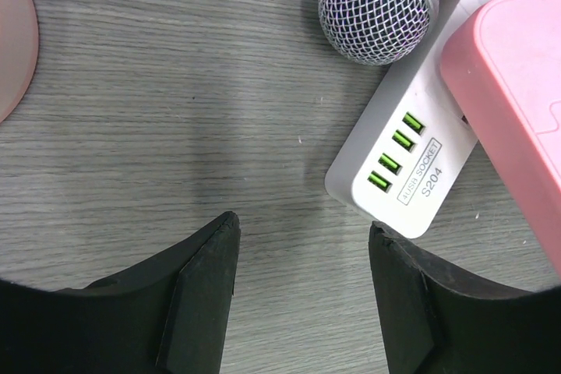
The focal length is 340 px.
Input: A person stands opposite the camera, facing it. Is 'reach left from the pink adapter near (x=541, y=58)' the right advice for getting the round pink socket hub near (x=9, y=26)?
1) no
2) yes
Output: 1
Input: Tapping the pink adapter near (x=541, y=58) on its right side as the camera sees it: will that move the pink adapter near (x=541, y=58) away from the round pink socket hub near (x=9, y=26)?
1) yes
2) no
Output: 2
